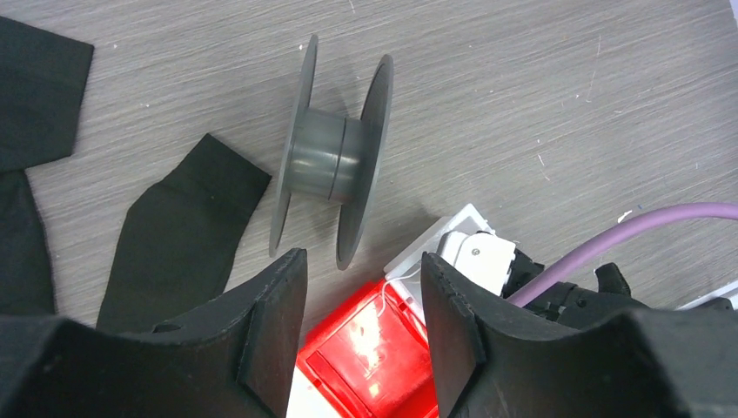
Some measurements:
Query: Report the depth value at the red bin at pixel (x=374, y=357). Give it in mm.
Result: 452
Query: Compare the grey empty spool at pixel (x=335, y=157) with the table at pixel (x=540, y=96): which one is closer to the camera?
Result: grey empty spool
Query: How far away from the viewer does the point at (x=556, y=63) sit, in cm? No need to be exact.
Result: 51
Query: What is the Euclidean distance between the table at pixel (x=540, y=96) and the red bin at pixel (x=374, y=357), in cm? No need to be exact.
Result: 40
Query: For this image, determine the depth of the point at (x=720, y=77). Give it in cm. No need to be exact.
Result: 55
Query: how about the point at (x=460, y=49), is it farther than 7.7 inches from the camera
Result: Yep.
